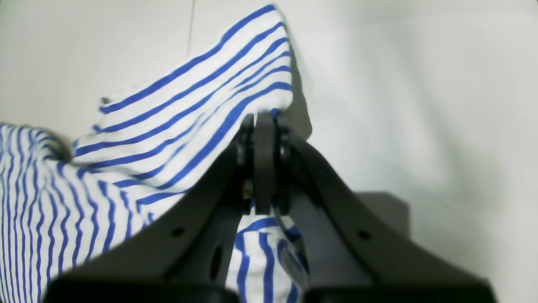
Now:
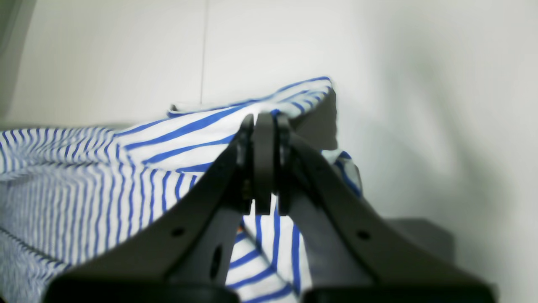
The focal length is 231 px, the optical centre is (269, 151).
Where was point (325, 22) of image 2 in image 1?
[342, 106]
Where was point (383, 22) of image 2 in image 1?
[417, 123]
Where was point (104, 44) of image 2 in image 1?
[49, 70]
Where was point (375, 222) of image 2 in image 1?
on the gripper
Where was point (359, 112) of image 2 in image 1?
hidden
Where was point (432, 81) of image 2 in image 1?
[473, 214]
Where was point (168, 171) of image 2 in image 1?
hidden
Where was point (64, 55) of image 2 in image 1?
out of view
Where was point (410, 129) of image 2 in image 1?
hidden
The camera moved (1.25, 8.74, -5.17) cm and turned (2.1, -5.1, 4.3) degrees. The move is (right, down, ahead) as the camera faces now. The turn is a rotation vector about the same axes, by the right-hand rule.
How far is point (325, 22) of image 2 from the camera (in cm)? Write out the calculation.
In image 1: (342, 106)
Lens distortion: small
Without the rotation = (342, 106) rotated by (-2.1, 5.1, -4.3) degrees = (361, 107)
Disparity in y = 107 - 22 = 85 px
Pixels from centre = 107 - 151 = -44 px
Depth = (focal length · move down - pixels from centre · move ahead) / disparity = (231 · 8.74 - (-44) · (-5.17)) / 85 = (2018.94 - 227.48) / 85 = 1791.46 / 85 = 21.1 cm
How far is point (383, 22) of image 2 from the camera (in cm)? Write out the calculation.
In image 1: (417, 123)
Lens distortion: small
Without the rotation = (417, 123) rotated by (-2.1, 5.1, -4.3) degrees = (445, 118)
Disparity in y = 118 - 22 = 96 px
Pixels from centre = 118 - 151 = -33 px
Depth = (focal length · move down - pixels from centre · move ahead) / disparity = (231 · 8.74 - (-33) · (-5.17)) / 96 = (2018.94 - 170.61) / 96 = 1848.33 / 96 = 19.3 cm
